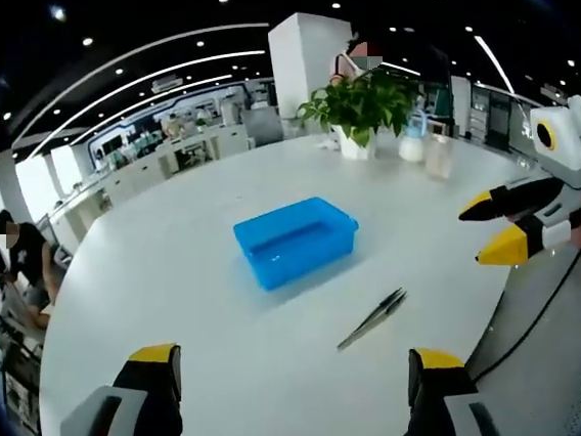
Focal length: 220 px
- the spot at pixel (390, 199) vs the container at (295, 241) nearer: the container at (295, 241)
